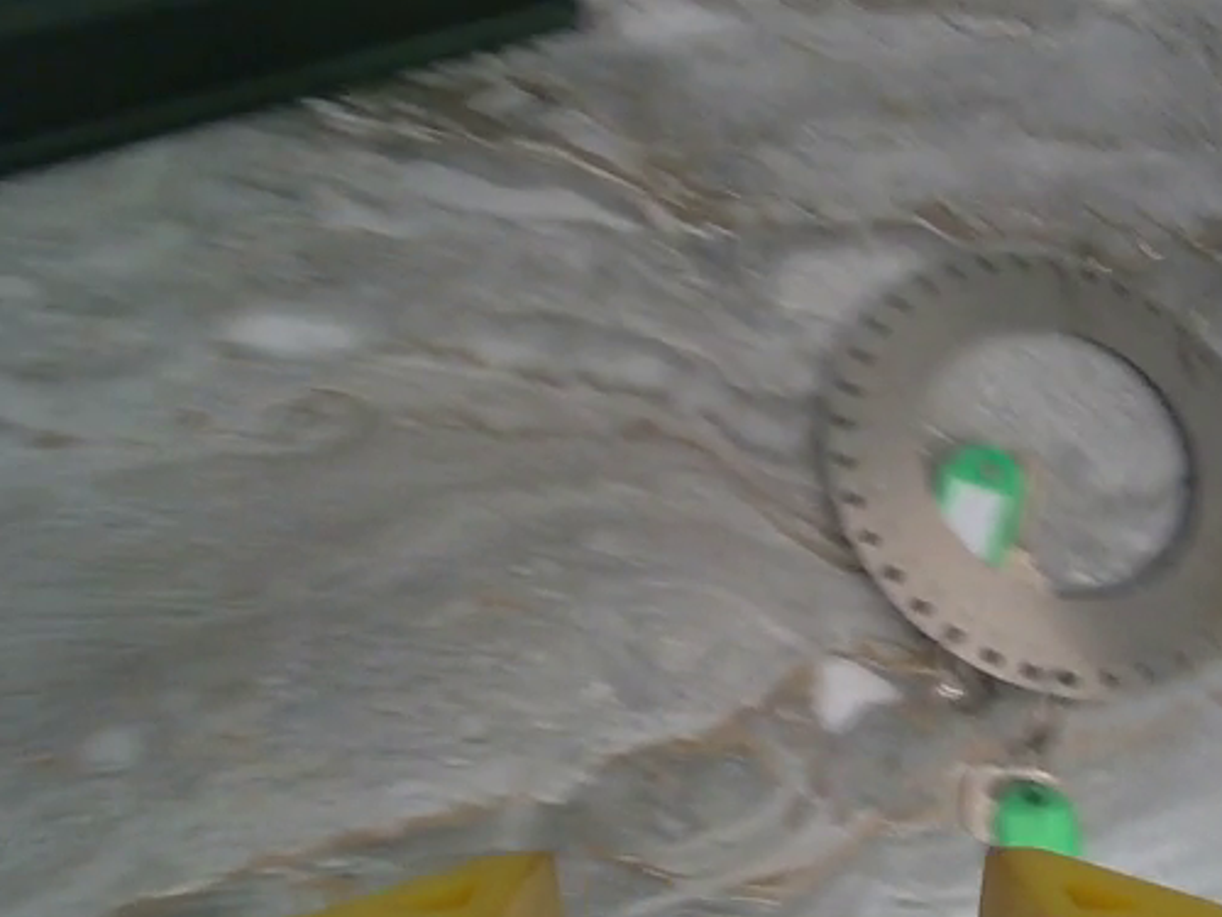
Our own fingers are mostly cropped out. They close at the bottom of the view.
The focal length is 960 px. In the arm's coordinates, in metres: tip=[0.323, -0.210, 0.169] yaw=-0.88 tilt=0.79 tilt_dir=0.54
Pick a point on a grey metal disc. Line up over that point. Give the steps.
Grey metal disc: at (1101, 641)
Going straight down, the gripper lands at: (674, 889)
Offset right in the picture ≈ 0.117 m
Offset up in the picture ≈ 0.065 m
Picture right, in the arm's axes = (cos(yaw), sin(yaw)) = (cos(-0.88), sin(-0.88)) = (0.637, -0.771)
Picture up, in the arm's axes = (-sin(yaw), cos(yaw)) = (0.771, 0.637)
Move = offset right × picture right + offset up × picture up = 0.117 × (0.637, -0.771) + 0.065 × (0.771, 0.637) = (0.125, -0.049) m
Goal = tip + move = (0.323, -0.210) + (0.125, -0.049) = (0.448, -0.259) m
Length of the move = √(0.125² + (-0.049)²) = 0.134 m
Already lined up (within 0.02 m)? 0.134 ≥ 0.02, so no
